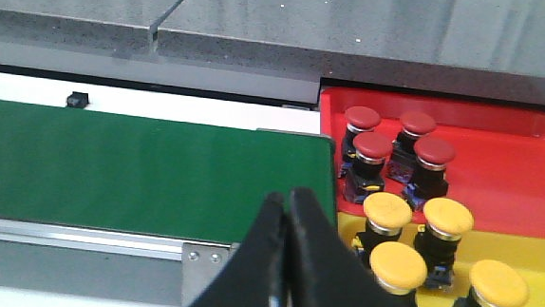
what is distance between the long green conveyor belt at pixel (62, 166) and the red tray at pixel (519, 169)
[centimeters] Answer in JSON.
=> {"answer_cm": 49.6}
Along the viewing direction, how far away is the red tray in centimeters? Answer in JSON.
=> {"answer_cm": 56.3}
Hey, how wide's the yellow button at pixel (388, 212) in centimeters? Answer in JSON.
=> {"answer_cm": 3.4}
What's the camera's distance to the yellow button at pixel (388, 212) in centimeters? Answer in JSON.
=> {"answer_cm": 36.2}
